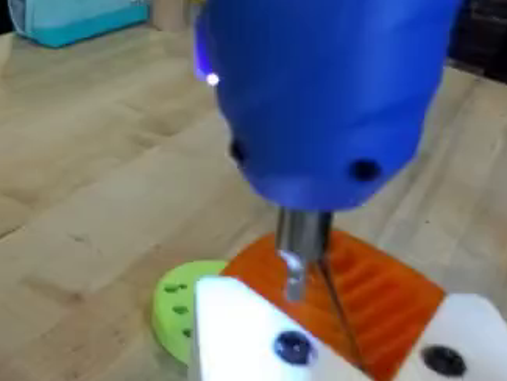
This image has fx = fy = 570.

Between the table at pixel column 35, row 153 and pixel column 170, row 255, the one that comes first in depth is pixel column 170, row 255.
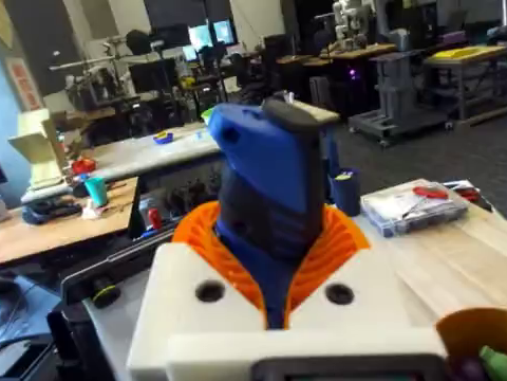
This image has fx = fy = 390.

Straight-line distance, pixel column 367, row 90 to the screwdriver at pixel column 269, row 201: 4.851 m.
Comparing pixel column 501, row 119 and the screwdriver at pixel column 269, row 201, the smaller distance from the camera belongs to the screwdriver at pixel column 269, row 201.
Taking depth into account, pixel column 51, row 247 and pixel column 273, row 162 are 1.437 m apart.
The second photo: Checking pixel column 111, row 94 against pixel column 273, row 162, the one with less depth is pixel column 273, row 162.
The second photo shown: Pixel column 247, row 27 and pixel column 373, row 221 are 5.456 m apart.
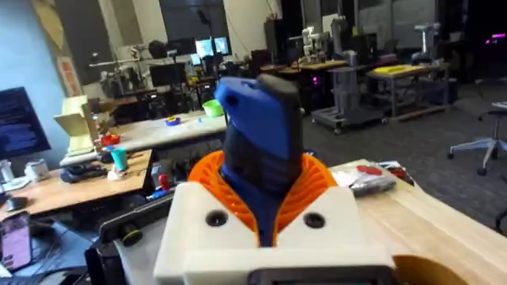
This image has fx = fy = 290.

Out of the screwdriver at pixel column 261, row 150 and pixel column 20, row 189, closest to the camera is the screwdriver at pixel column 261, row 150.
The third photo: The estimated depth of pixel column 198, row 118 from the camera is 2.662 m.
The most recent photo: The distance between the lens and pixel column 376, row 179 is 0.863 m.
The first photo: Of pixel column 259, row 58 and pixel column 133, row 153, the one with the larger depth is pixel column 133, row 153.
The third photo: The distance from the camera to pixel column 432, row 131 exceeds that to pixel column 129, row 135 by 1.054 m.
